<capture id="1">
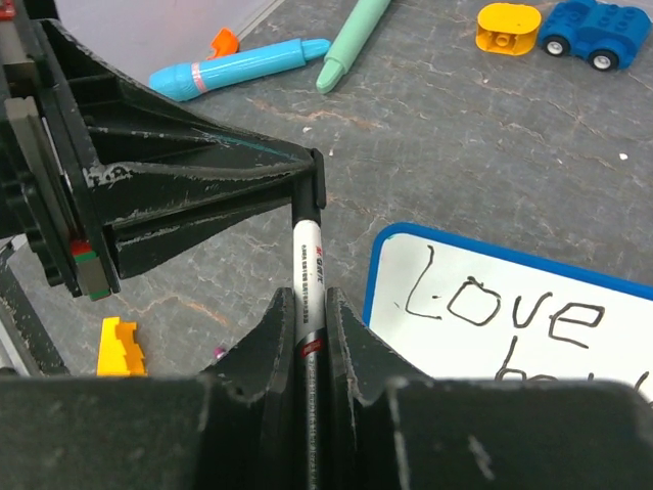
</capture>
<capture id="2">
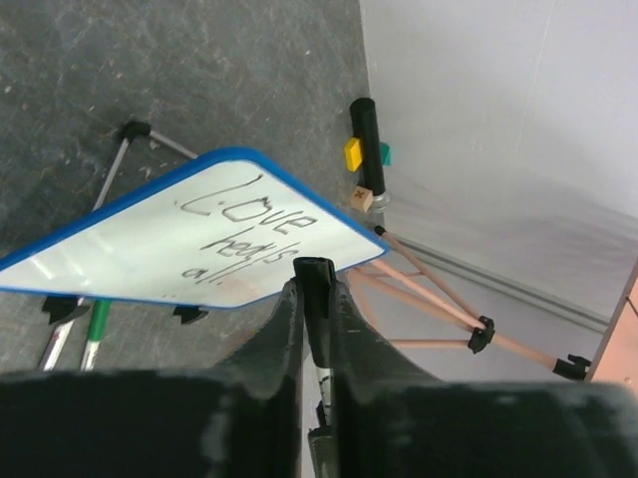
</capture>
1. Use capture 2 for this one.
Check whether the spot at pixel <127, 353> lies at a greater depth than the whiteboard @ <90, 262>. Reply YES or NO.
YES.
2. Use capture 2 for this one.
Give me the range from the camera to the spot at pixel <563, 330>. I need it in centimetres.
Roughly 84.8 centimeters from the viewpoint.
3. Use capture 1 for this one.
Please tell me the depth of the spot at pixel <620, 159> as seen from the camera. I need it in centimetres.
I'd say 41.9 centimeters.
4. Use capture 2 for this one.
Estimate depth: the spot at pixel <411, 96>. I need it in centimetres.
Close to 65.1 centimeters.
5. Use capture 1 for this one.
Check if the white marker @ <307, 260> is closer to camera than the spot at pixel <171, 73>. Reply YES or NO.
YES.
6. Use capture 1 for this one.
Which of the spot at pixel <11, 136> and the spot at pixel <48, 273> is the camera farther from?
The spot at pixel <48, 273>.
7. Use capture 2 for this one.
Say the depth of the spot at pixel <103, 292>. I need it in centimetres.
I'd say 34.3 centimeters.
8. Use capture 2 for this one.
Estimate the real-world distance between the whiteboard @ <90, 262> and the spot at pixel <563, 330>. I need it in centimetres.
roughly 86.9 centimeters
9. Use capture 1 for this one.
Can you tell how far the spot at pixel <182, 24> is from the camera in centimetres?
The depth is 60.5 centimeters.
